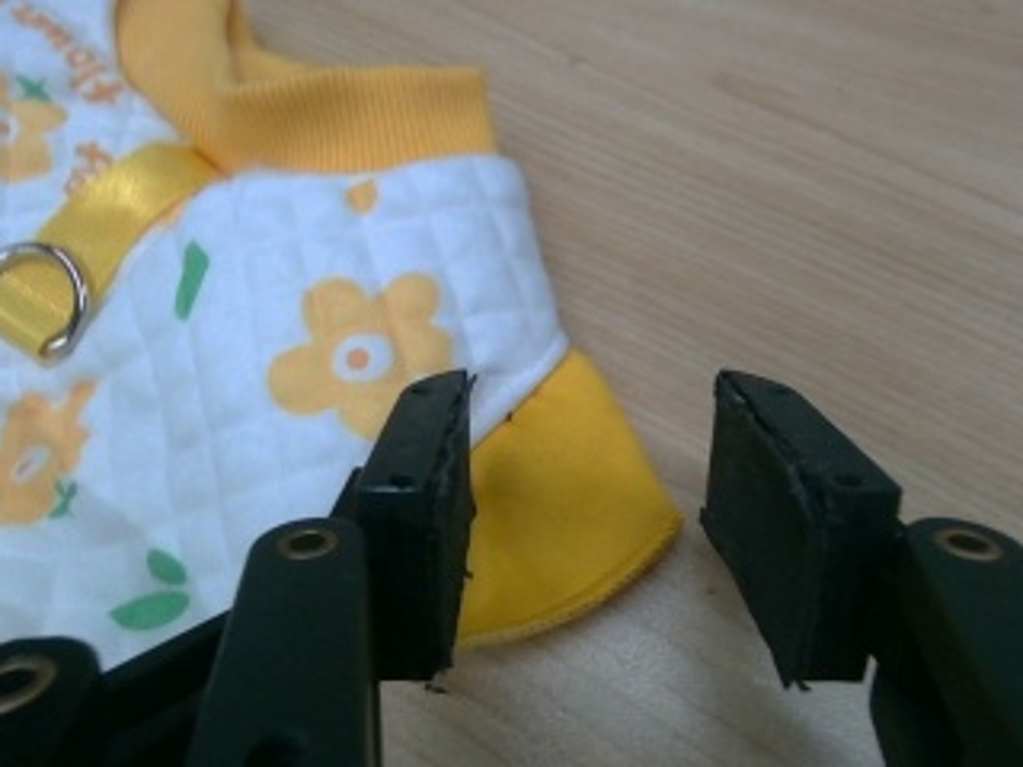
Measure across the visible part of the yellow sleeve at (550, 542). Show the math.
Physical size ≈ 3.0 cm
Opposite edges: (486, 441), (590, 605)
Size in pixels = √((590 − 486)² + (605 − 441)²) = 194 px
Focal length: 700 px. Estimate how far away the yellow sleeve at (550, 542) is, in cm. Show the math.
Depth = focal length × physical size / size in pixels = 700 × 3.0 / 194 = 10.8 cm
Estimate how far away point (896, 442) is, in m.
0.12
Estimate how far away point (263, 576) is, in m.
0.06
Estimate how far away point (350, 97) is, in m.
0.14
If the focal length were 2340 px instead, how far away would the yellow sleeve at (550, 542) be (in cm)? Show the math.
Depth = focal length × physical size / size in pixels = 2340 × 3.0 / 194 = 36.2 cm
